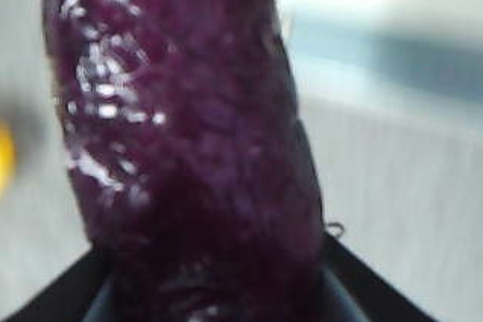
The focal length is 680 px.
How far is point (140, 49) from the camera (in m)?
0.09
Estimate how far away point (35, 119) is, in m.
0.31
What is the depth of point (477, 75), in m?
0.22
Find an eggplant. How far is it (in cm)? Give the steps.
Pixel: (192, 172)
Edge pixels: (55, 90), (283, 48)
Apparent span = √((283 - 55)² + (90 - 48)²) = 232 px
Physical span ≈ 3.4 cm
Depth = focal length · physical span / apparent span = 680 · 3.4 / 232 = 10.0 cm
